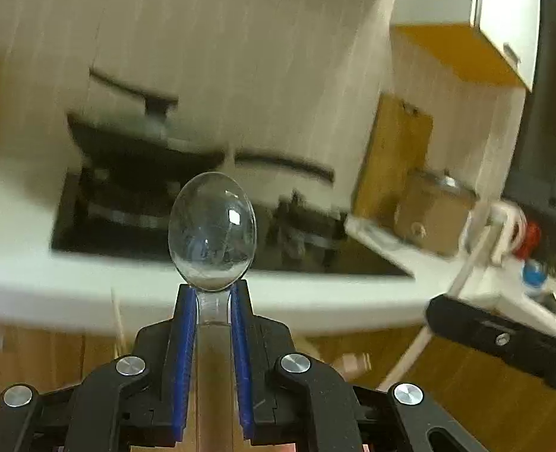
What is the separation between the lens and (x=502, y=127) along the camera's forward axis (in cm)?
134.0

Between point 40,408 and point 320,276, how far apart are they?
0.59 metres

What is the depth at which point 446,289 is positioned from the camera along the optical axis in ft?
2.62

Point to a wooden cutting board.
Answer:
[394,149]

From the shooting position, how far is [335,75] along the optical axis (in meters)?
1.08

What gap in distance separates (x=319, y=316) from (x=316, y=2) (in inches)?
35.92

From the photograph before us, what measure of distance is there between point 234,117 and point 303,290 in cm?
60.0

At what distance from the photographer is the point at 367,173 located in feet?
4.09

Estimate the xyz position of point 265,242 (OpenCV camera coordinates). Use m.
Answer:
(-0.024, 0.033, 0.708)

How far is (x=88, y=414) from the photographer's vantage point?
59mm

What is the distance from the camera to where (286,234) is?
0.80m

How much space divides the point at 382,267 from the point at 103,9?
905mm

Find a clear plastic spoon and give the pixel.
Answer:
[212, 224]

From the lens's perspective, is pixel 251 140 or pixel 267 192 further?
pixel 267 192

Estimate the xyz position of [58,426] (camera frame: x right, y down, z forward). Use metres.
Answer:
(-0.045, 0.045, 0.060)

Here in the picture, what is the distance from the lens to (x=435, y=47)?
115.0 centimetres

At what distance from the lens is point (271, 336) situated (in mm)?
96

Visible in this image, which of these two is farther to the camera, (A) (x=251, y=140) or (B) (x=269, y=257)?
(A) (x=251, y=140)
